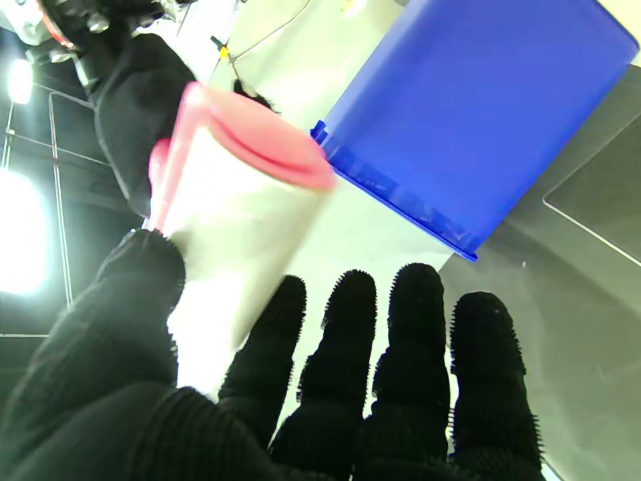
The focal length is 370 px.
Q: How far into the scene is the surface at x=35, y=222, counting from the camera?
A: ~3.100 metres
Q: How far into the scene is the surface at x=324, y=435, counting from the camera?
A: ~0.102 metres
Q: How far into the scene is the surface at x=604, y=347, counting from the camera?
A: ~0.398 metres
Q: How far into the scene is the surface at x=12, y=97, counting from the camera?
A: ~3.941 metres
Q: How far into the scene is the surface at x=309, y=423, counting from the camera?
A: ~0.105 metres
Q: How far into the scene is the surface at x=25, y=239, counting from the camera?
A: ~2.850 metres
